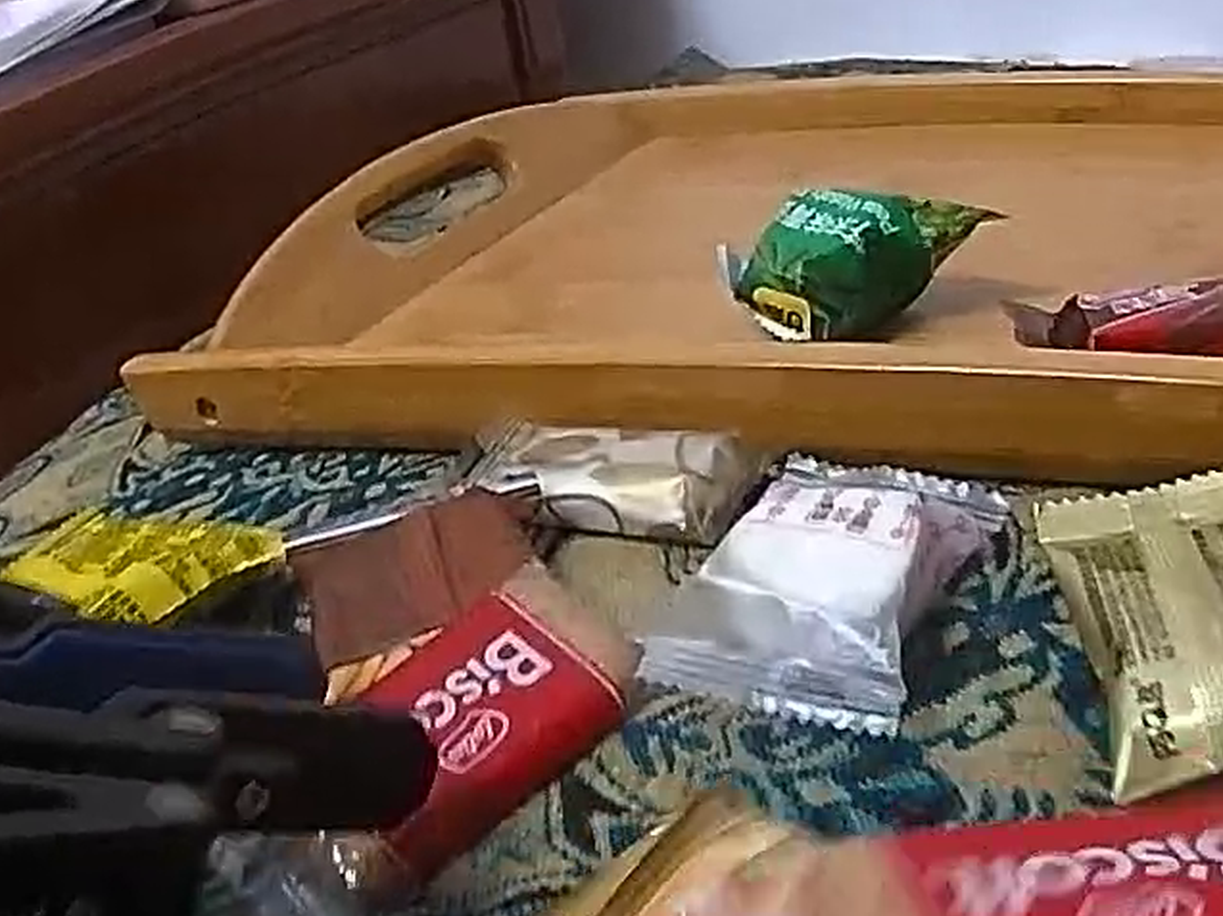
Which is horizontally closer to the left edge of the image, the brown packet at (1164, 573) or the yellow packet at (141, 573)?
=> The yellow packet
Would a rightward swipe starting at the brown packet at (1164, 573), as seen by the camera, head toward the yellow packet at (141, 573)?
=> No
If y coordinates were measured upward from the bottom edge of the photo, which of the yellow packet at (141, 573) or the green packet at (843, 260) would have the smaller y?
=> The yellow packet
Which way should the camera pan to push the green packet at (843, 260) out of the frame as quickly as possible: right or left?
=> Left
